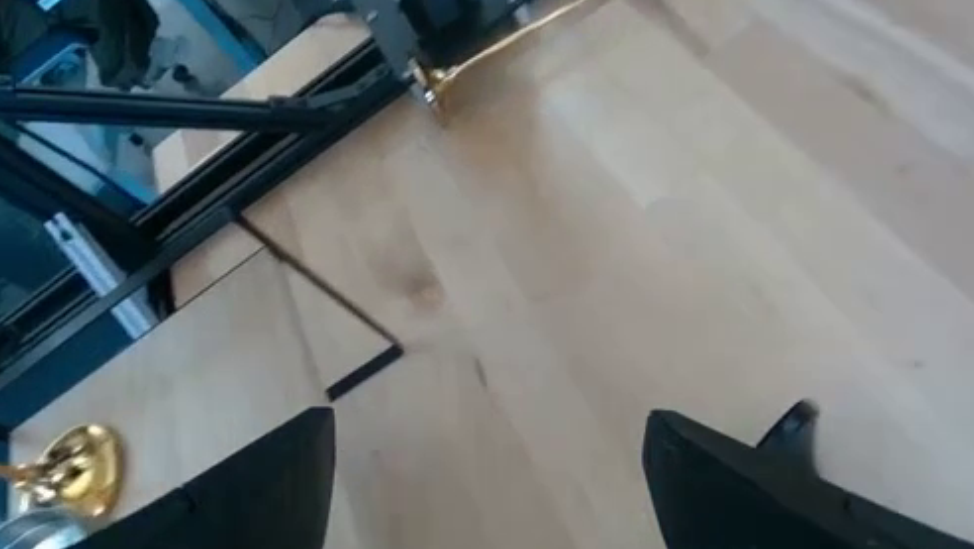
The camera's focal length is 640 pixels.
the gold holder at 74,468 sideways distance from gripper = 19.9 centimeters left
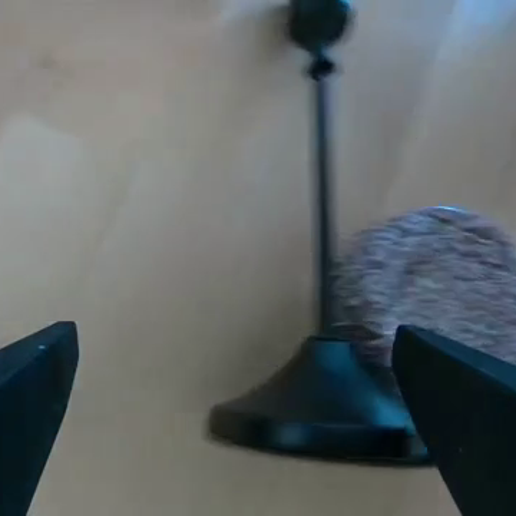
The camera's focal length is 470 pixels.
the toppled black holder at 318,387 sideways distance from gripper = 2.4 centimeters right
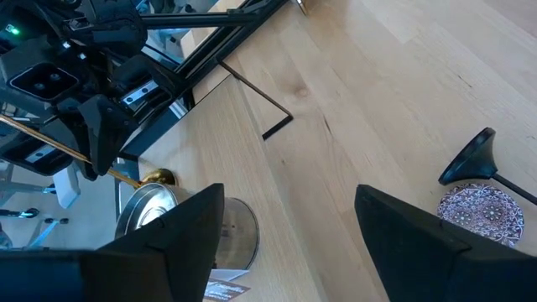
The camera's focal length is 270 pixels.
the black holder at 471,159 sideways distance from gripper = 17.6 centimeters right
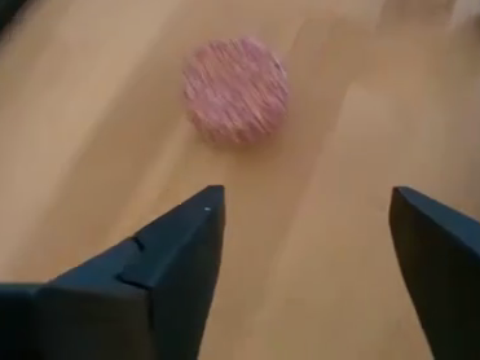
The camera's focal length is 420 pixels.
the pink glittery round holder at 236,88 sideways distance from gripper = 2.9 centimeters left
